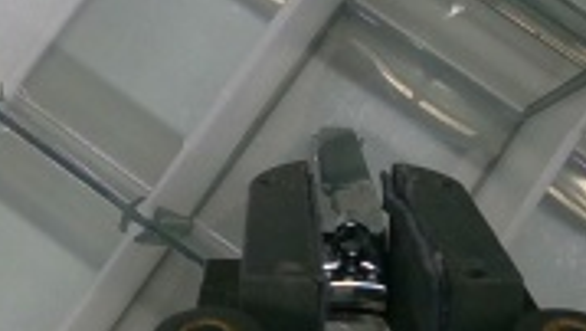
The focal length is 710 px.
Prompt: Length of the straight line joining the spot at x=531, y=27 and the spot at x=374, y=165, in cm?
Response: 4.5 cm.

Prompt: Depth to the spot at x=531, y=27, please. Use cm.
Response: 12.2 cm.

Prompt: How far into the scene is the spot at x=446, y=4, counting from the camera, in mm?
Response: 156 mm.

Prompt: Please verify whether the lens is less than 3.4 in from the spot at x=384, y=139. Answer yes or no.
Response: No.

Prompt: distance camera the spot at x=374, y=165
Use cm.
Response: 15.3 cm.

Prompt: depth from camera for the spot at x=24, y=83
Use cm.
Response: 15.3 cm.

